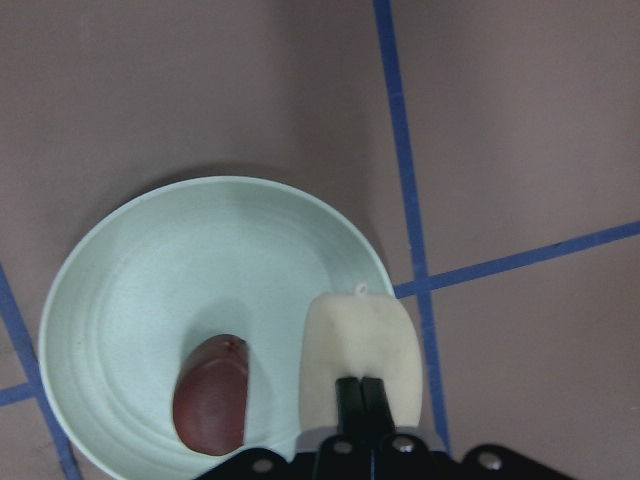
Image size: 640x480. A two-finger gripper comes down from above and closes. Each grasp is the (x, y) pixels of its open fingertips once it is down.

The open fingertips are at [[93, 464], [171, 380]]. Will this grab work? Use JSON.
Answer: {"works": false, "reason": "finger_hits_object"}

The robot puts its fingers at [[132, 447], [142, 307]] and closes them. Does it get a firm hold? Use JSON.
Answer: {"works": false, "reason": "misses"}

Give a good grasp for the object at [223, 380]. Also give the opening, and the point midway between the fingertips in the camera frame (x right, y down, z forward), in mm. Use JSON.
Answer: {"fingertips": [[157, 380], [265, 383]], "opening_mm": 63, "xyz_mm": [-66, 85, 276]}

